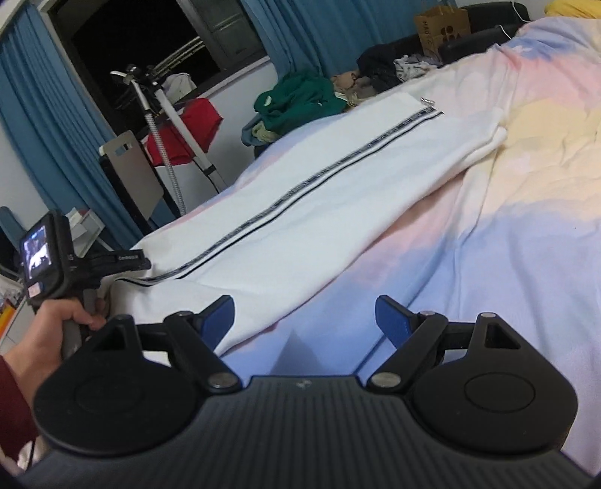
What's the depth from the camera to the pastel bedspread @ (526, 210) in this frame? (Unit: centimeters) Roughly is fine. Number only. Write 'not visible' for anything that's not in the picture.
22

